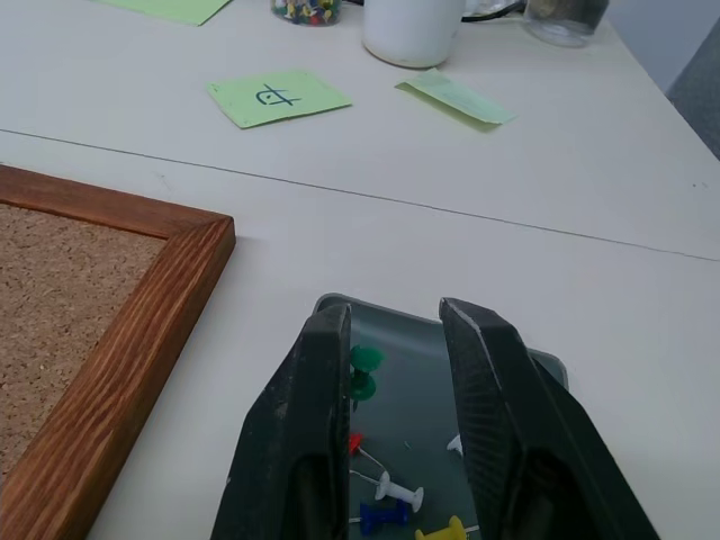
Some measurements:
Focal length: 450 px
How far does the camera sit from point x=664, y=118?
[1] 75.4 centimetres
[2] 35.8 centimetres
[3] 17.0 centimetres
2
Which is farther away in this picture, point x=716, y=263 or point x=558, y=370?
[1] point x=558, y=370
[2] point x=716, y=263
2
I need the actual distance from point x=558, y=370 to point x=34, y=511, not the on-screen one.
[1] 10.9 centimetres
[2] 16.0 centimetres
2
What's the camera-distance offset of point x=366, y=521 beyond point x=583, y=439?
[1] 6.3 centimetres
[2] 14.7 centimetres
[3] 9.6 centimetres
1
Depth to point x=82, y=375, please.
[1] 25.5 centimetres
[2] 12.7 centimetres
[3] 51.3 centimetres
2
